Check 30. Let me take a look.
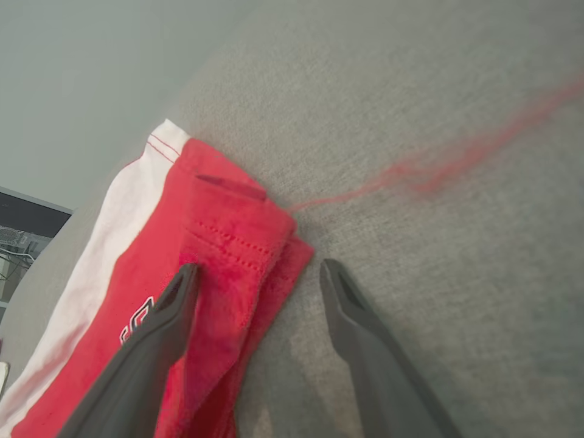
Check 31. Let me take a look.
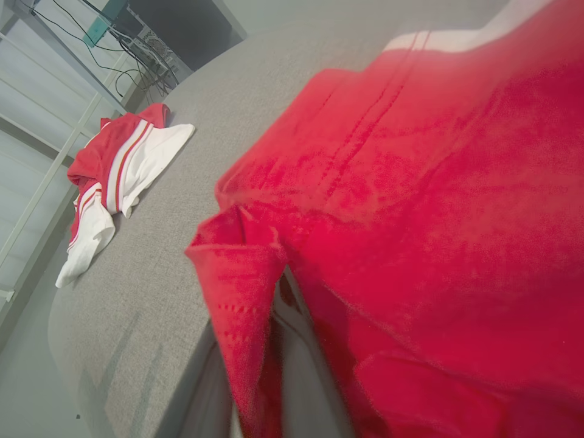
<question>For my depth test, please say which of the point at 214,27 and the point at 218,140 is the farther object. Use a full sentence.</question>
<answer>For the point at 214,27 versus the point at 218,140, the deeper object is the point at 214,27.</answer>
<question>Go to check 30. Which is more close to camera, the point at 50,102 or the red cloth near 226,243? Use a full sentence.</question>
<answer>The point at 50,102 and the red cloth near 226,243 differ in depth, and the closer of them is the red cloth near 226,243.</answer>
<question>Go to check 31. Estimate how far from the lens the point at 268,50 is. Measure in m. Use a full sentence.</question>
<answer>The range from the camera to the point at 268,50 is 0.300 m.</answer>
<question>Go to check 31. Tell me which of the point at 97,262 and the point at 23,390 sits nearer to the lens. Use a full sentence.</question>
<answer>Looking at the point at 97,262 and the point at 23,390, the camera sits closer to the point at 97,262.</answer>
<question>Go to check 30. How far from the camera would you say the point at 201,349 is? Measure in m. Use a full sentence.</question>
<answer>The estimated depth of the point at 201,349 from the camera is 0.096 m.</answer>
